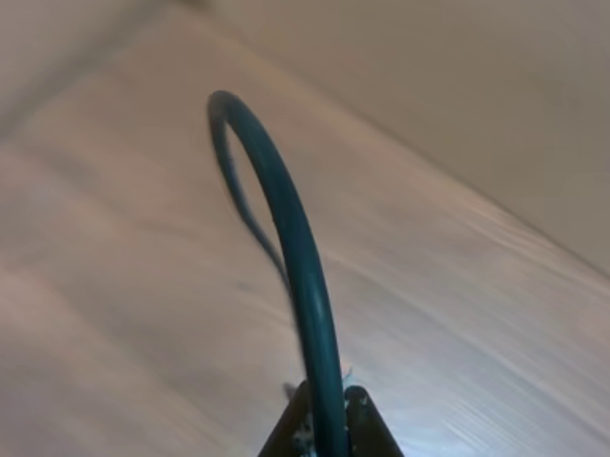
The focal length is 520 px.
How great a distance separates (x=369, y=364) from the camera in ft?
1.689

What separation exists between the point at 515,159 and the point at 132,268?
414 mm

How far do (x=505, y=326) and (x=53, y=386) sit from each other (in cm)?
45.2

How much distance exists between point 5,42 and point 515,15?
0.492 m

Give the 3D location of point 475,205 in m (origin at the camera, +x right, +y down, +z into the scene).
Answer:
(0.204, -0.027, 0.603)

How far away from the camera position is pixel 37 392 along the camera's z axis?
480 mm

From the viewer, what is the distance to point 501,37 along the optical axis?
441mm

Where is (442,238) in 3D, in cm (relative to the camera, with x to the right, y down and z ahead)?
(15.8, 1.2, 58.1)

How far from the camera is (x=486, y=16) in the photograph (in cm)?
43.3

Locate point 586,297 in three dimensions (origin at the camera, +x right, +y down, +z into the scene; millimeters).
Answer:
(323, 79, 567)

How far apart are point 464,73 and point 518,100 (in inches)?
2.30

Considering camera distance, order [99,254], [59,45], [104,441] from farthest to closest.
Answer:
[59,45], [99,254], [104,441]

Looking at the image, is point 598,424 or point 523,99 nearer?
point 523,99

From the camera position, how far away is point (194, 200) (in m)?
0.573

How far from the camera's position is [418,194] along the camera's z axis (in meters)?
0.602

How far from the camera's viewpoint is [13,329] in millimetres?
501

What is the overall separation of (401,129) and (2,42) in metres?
0.430

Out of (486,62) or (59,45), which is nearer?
(486,62)

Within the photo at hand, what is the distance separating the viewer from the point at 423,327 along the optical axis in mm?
536

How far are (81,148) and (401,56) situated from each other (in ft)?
1.185

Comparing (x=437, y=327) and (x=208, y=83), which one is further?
(x=208, y=83)

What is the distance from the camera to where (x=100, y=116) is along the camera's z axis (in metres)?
0.605

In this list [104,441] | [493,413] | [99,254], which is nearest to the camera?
[104,441]
